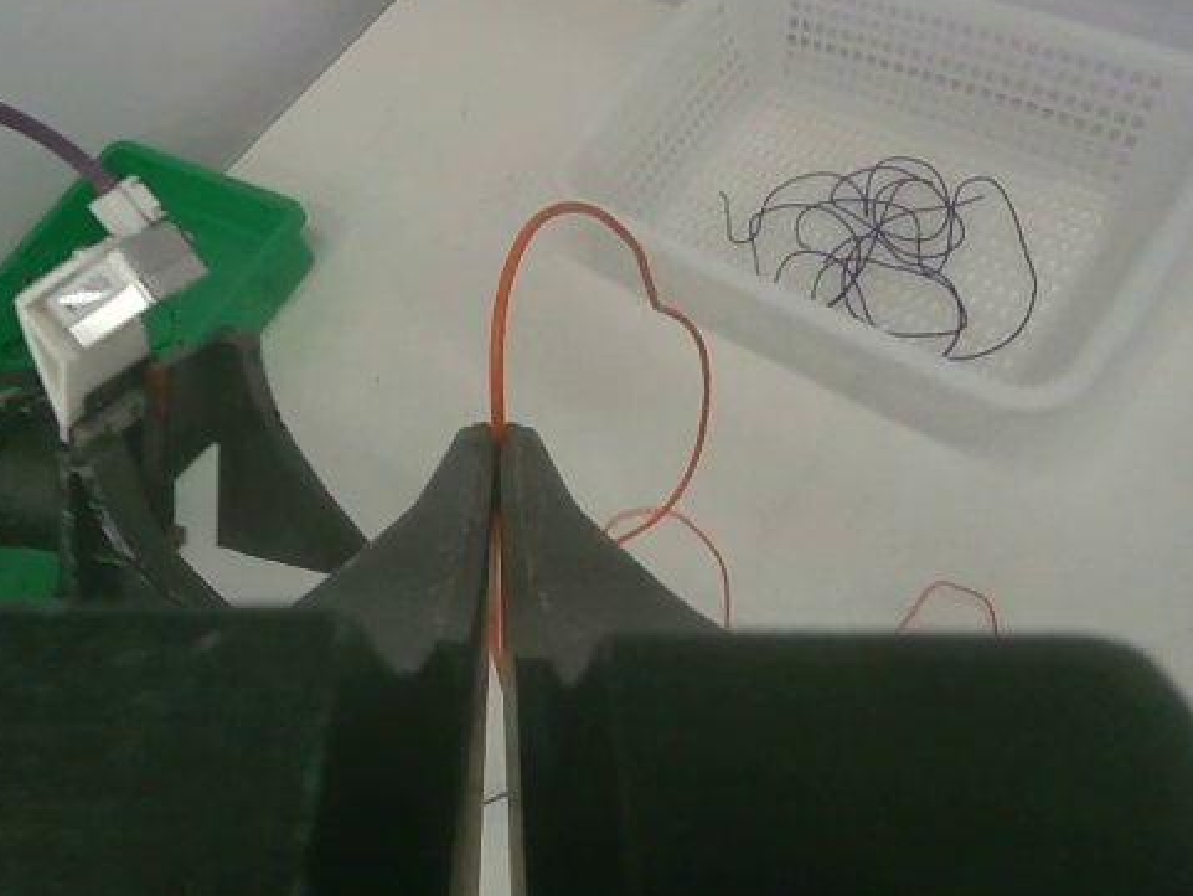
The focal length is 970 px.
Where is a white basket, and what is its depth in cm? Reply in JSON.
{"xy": [804, 63], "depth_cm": 73.5}
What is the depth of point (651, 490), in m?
0.621
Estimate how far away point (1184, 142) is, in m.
0.580
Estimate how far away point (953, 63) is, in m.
0.664
